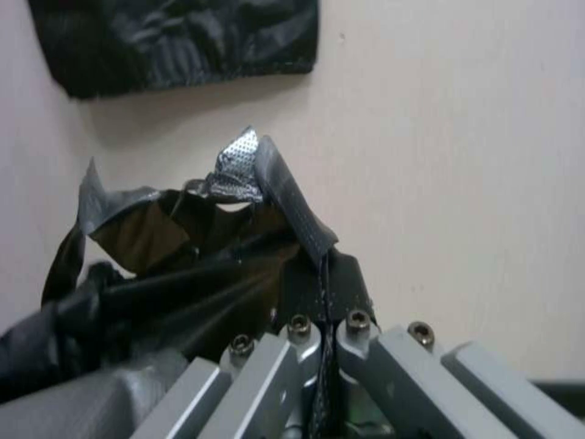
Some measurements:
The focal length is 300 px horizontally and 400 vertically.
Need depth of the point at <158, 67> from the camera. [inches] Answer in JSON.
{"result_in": 12.0}
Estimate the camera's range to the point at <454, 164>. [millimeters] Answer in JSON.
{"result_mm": 361}
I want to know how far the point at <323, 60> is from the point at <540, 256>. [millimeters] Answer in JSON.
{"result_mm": 350}
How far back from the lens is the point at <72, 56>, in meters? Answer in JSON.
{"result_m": 0.290}
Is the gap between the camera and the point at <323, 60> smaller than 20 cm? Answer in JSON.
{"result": false}
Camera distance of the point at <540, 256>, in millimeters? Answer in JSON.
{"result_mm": 392}
